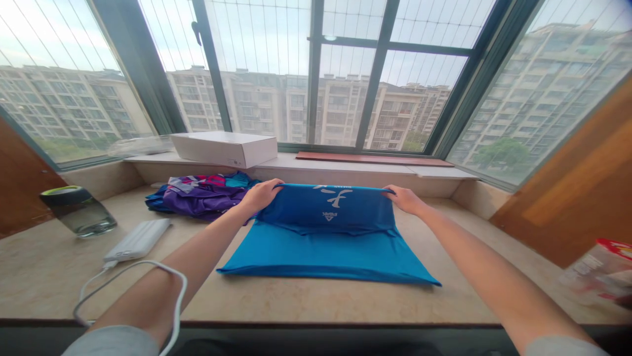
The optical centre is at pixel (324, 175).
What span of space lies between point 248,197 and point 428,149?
106.6 centimetres

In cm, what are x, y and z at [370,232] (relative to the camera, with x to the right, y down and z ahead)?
(14.9, 24.6, 50.6)

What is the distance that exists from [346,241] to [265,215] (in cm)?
28.0

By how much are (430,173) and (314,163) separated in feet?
1.753

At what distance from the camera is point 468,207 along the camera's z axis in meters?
0.735

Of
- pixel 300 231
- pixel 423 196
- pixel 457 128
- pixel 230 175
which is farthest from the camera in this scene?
pixel 457 128

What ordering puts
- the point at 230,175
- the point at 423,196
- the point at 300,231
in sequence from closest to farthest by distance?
1. the point at 300,231
2. the point at 230,175
3. the point at 423,196

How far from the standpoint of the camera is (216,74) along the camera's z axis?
0.681 metres

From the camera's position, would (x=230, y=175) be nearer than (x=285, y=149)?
Yes

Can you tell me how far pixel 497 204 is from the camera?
609 mm

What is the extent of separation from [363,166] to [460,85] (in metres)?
0.729

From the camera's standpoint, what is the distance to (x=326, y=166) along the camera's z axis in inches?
27.76

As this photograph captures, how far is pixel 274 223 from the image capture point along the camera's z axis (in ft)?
1.696

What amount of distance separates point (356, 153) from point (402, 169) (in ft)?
0.964

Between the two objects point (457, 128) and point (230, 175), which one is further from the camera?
point (457, 128)

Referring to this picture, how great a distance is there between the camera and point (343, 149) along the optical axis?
0.919 meters

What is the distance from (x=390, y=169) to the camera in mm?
703

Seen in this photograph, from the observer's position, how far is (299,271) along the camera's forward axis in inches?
14.25

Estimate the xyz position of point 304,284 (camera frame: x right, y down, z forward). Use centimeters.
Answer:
(-4.3, 31.6, 34.2)

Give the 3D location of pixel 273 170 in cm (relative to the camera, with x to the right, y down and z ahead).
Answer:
(-22.5, -3.0, 69.2)

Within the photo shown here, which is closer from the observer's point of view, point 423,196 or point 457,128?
point 423,196

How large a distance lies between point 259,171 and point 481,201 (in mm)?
987

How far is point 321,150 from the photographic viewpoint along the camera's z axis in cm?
91.5
